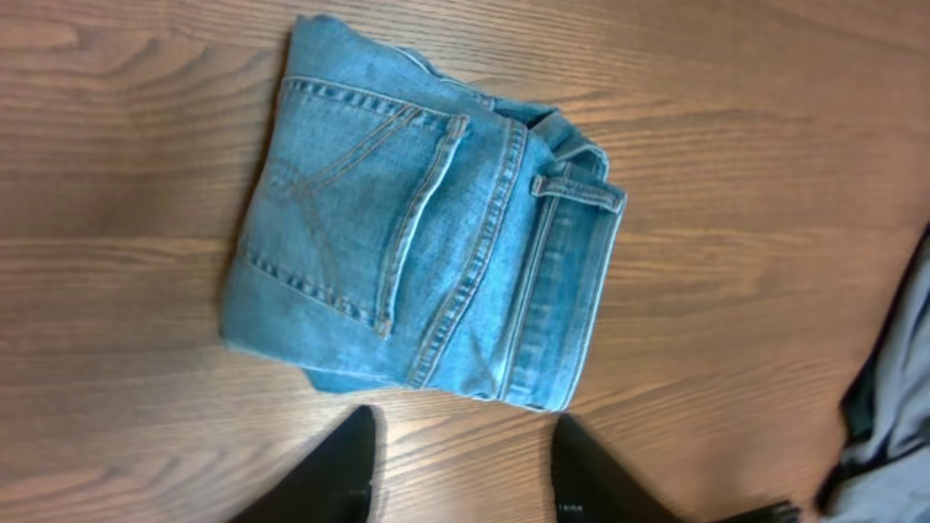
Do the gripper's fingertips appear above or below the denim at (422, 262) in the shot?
Below

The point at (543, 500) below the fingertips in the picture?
Yes

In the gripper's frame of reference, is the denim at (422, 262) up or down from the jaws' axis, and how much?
Down 4.2 cm

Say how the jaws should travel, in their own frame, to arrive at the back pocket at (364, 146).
Left 5.8 cm, up 1.3 cm, forward 20.1 cm

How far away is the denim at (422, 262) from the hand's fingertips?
Approx. 16.9 cm

